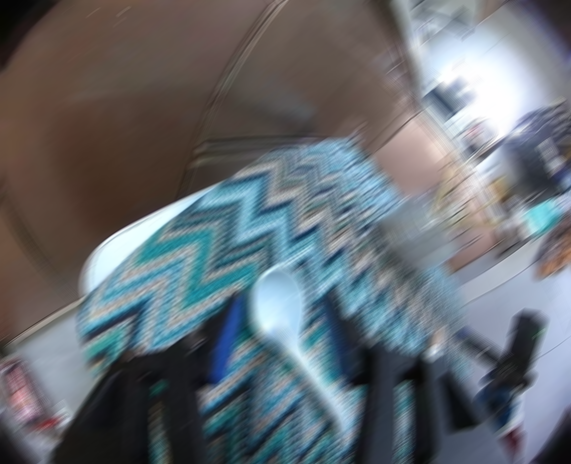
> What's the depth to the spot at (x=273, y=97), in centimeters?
26.3 cm
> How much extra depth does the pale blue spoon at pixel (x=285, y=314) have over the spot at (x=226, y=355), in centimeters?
5.9 cm
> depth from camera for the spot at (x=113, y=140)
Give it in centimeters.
15.1 cm
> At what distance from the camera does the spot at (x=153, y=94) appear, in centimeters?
14.4 cm
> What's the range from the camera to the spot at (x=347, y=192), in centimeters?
32.3 cm
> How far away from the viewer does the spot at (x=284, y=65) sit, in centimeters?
21.1 cm
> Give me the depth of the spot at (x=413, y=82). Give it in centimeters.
46.7 cm
